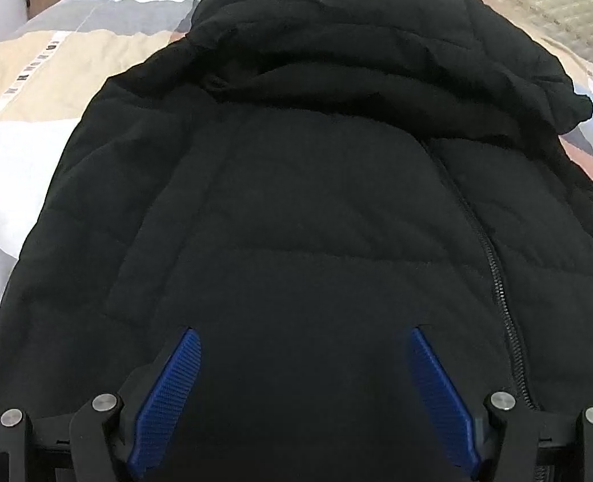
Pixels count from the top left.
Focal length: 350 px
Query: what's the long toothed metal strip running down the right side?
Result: a zipper
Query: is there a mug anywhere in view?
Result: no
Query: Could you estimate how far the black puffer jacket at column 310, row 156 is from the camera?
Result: 9.3 inches
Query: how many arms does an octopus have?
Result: eight
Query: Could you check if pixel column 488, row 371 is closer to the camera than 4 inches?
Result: no
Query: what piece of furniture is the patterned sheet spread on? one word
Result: bed
